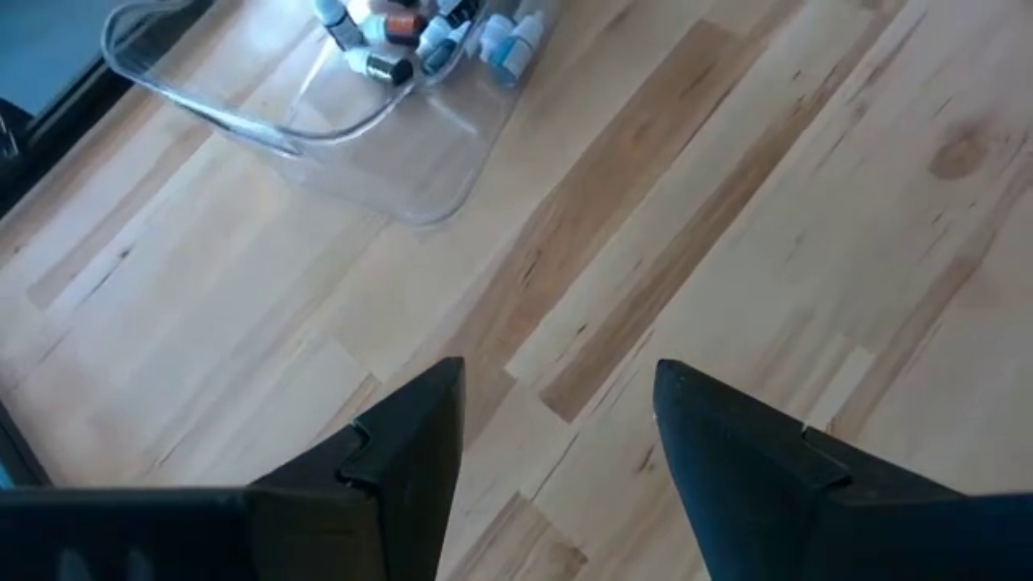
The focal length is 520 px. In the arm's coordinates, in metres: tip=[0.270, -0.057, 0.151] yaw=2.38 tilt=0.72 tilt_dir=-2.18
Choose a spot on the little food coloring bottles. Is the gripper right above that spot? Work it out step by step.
Little food coloring bottles: pixel (423, 26)
Going straight down, the gripper lands at: (584, 445)
Error right in the picture ≈ -0.091 m
Error up in the picture ≈ 0.257 m
Picture right, in the arm's axes = (cos(yaw), sin(yaw)) = (cos(2.38), sin(2.38)) = (-0.724, 0.690)
Picture up, in the arm's axes = (-sin(yaw), cos(yaw)) = (-0.690, -0.724)
Move = error right × picture right + error up × picture up = -0.091 × (-0.724, 0.690) + 0.257 × (-0.690, -0.724) = (-0.111, -0.249) m
Goal = tip + move = (0.270, -0.057) + (-0.111, -0.249) = (0.159, -0.306) m
Distance to move = √((-0.111)² + (-0.249)²) = 0.273 m
Lined up (within 0.02 m)? 0.273 ≥ 0.02, so no
